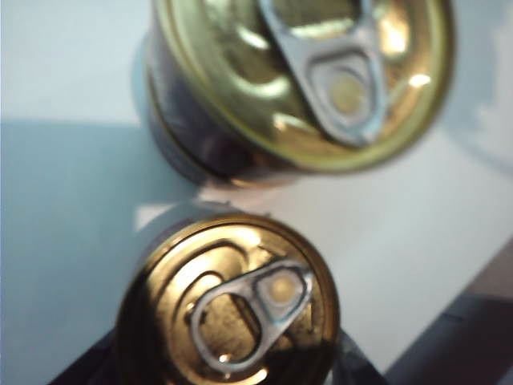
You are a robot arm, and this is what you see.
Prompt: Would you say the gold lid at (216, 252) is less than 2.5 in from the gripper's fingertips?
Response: yes

